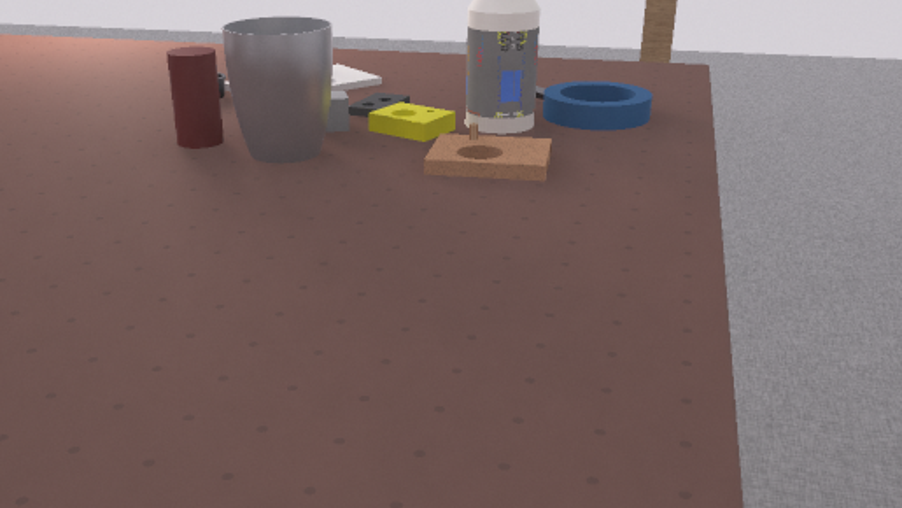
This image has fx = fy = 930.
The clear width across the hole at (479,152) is 4.1 centimeters.
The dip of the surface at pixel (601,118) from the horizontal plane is 90 deg.
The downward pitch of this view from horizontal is 23 deg.
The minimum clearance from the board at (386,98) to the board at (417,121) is 1.7 centimeters.
